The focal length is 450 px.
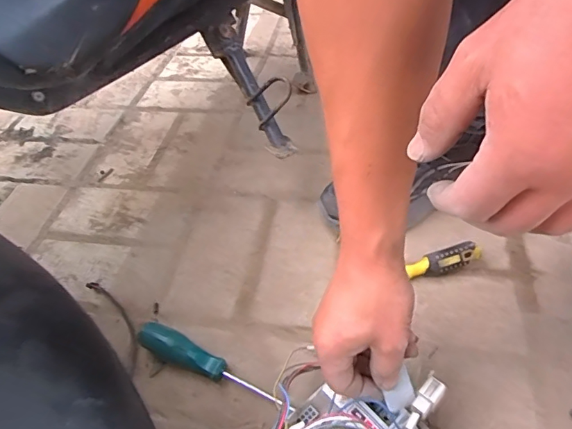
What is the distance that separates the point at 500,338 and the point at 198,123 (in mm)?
538

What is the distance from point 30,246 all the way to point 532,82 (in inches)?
23.34

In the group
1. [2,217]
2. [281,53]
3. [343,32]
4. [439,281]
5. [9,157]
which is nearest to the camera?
[343,32]

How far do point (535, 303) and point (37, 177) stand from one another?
683 mm

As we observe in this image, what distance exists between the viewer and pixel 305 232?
1.823 ft

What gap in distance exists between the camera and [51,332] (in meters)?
0.302

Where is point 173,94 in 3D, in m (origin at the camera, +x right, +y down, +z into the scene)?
(-0.200, -0.216, 0.814)

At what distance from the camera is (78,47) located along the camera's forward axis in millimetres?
445

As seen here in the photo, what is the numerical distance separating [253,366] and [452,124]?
323 millimetres

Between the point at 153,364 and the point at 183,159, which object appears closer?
the point at 153,364

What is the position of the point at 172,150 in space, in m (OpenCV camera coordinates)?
(-0.173, -0.098, 0.694)

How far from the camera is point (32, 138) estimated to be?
29.47 inches

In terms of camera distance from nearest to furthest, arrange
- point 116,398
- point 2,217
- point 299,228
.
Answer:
1. point 116,398
2. point 299,228
3. point 2,217

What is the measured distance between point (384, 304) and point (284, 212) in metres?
0.296

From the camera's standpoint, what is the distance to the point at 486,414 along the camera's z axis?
396 millimetres

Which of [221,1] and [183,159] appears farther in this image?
[183,159]

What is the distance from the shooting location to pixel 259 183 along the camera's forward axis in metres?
0.633

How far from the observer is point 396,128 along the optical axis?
269 mm

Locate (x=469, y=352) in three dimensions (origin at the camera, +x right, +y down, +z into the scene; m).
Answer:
(0.179, 0.134, 0.441)

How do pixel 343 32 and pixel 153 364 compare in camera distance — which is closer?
pixel 343 32

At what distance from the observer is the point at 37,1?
1.331 ft

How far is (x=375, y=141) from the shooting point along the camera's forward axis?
27.3cm

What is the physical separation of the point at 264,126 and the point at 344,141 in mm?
301
